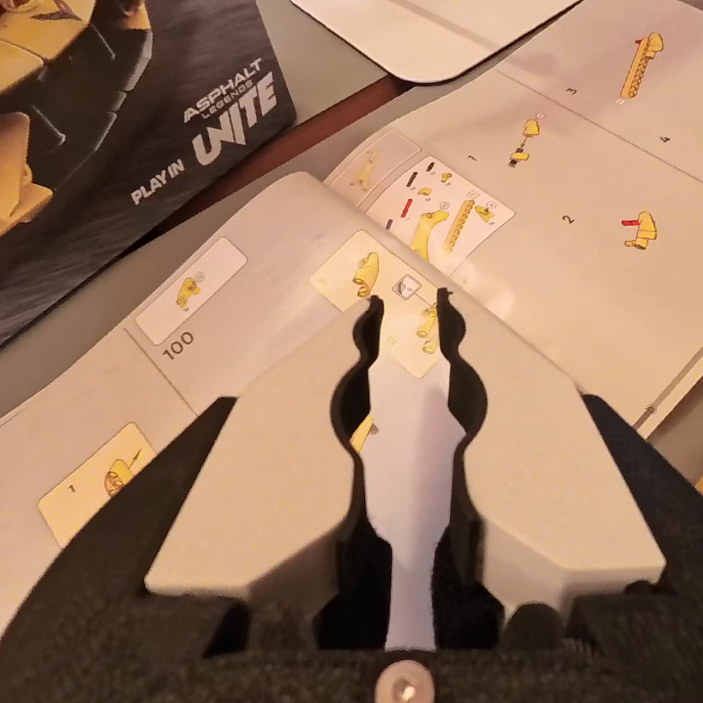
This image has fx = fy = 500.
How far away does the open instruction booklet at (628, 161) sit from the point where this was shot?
235 mm.
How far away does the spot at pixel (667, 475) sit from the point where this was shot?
73 mm.
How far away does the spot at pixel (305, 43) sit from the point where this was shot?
327 mm.
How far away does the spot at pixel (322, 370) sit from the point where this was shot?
103 mm.
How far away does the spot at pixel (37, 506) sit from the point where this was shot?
212 mm.
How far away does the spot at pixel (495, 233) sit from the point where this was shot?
220 mm.
